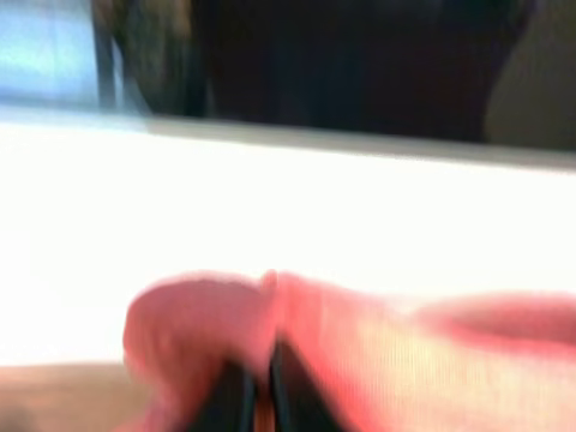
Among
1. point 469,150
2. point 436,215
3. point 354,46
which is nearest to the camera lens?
point 354,46

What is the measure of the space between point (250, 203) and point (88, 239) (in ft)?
0.710

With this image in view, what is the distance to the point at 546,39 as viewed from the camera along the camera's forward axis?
559 mm

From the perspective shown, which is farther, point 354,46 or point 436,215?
point 436,215

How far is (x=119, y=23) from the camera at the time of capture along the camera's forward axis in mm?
454

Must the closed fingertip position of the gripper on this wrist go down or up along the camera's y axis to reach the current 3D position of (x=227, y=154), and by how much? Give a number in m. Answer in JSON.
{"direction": "up", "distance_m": 0.110}

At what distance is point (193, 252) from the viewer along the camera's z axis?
528mm

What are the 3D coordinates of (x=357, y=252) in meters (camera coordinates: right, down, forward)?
(0.099, 0.053, 0.572)

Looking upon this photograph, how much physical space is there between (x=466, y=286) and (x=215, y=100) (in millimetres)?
482

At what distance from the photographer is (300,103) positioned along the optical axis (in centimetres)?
53.5

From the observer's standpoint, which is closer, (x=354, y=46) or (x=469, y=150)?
(x=354, y=46)

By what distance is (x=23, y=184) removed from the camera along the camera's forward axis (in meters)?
0.449

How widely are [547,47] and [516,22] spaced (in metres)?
0.065

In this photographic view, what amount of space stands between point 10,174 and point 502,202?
650 mm

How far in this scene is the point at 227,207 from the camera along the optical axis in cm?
50.7

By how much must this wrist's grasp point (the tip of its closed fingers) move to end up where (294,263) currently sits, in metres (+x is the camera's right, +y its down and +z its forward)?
(0.015, 0.034, 0.469)

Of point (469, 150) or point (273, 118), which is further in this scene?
point (469, 150)

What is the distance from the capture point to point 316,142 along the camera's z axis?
1.743ft

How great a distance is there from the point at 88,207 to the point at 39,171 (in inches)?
2.72

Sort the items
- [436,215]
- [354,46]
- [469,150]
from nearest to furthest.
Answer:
[354,46]
[436,215]
[469,150]

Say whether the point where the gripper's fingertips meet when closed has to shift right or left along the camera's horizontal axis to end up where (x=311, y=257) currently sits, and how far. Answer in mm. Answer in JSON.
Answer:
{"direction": "right", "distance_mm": 39}

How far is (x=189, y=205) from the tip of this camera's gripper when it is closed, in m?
0.423

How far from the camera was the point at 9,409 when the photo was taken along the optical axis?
53.2cm

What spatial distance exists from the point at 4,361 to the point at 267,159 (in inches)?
20.72

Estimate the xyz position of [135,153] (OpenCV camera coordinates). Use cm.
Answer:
(-18.5, -7.6, 45.8)

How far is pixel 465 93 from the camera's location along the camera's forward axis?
573 mm

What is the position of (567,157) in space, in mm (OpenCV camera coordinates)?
(451, -95, 656)
